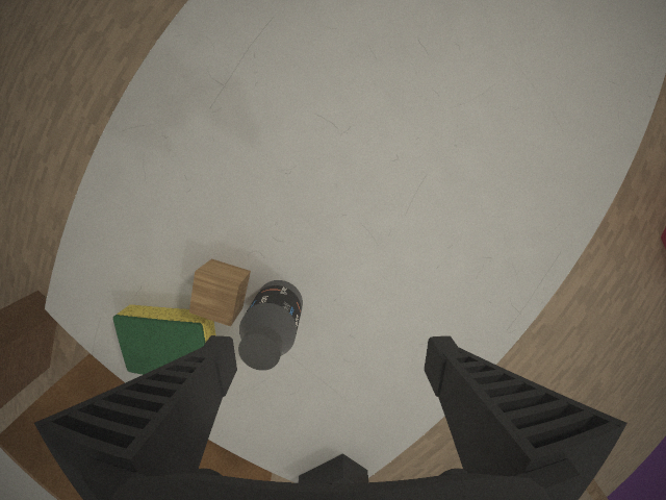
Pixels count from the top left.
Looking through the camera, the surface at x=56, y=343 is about 140.1 centimetres away.
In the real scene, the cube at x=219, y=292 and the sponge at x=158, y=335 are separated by 9.0 centimetres, point to point.
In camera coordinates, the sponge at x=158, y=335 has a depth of 27.3 centimetres.
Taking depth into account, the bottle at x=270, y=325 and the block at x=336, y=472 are 24.3 centimetres apart.
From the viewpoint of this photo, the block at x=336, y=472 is 32.4 centimetres away.
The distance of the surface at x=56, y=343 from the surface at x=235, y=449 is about 192.3 centimetres.
